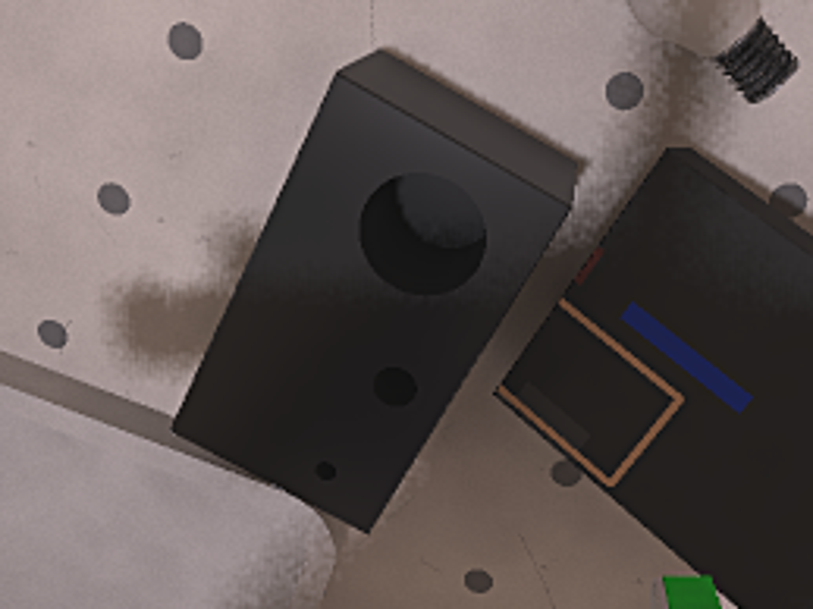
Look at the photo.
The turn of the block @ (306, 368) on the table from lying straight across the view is 63 deg.
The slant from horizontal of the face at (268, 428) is 0 deg.
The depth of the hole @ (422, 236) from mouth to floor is 1 in.
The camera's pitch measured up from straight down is 26 deg.
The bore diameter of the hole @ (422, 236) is 1 in.
